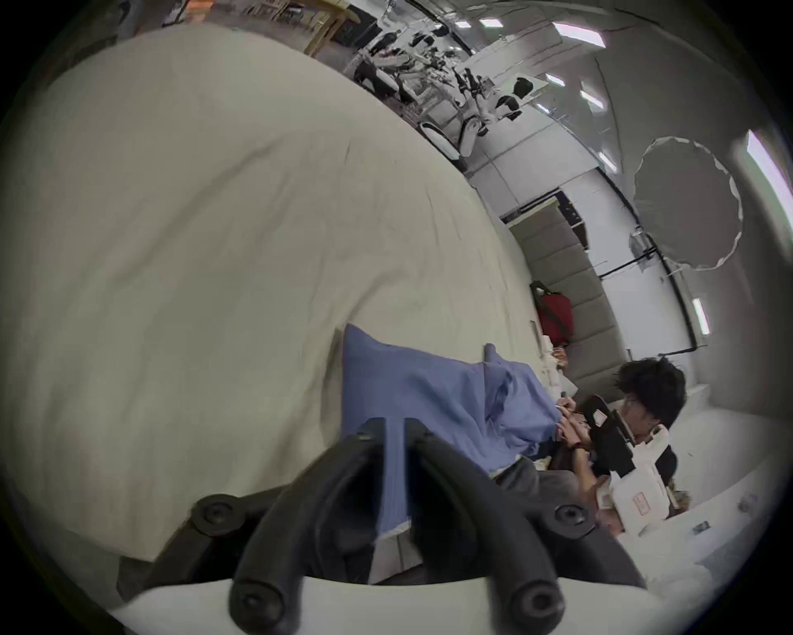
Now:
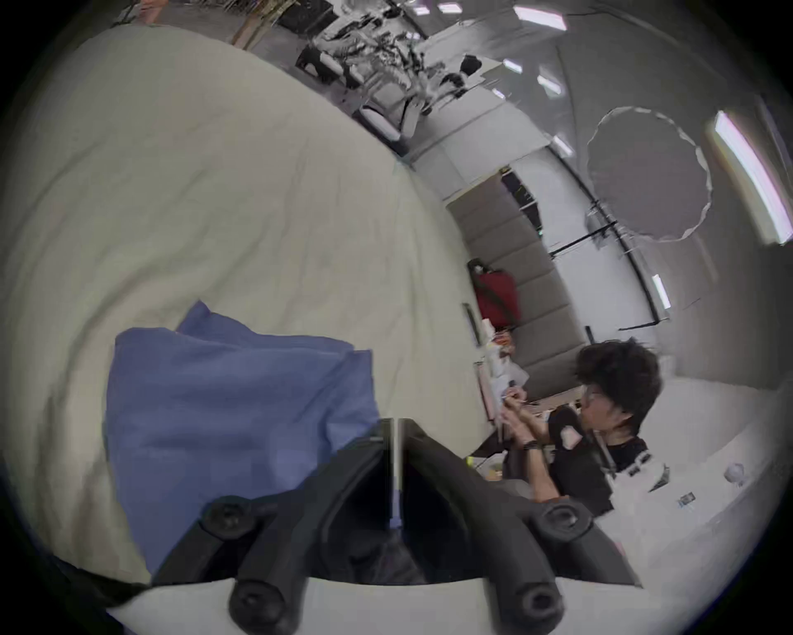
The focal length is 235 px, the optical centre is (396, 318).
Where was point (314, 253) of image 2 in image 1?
[458, 276]
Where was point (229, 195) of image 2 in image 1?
[404, 223]
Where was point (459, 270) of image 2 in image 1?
[525, 291]
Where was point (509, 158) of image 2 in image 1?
[560, 179]
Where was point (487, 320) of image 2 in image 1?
[547, 336]
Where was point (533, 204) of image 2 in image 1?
[581, 223]
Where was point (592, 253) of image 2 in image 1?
[636, 275]
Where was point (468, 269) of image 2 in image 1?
[531, 290]
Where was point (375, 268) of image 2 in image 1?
[485, 289]
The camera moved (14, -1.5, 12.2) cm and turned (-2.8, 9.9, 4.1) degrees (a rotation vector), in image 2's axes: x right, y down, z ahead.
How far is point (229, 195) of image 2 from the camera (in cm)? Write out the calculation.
Match in image 1: (404, 223)
Lens distortion: too large to triangulate
Estimated depth ≈ 20.5 cm
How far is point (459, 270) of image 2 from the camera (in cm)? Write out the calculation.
Match in image 1: (525, 291)
Lens distortion: too large to triangulate
Estimated depth ≈ 84.1 cm
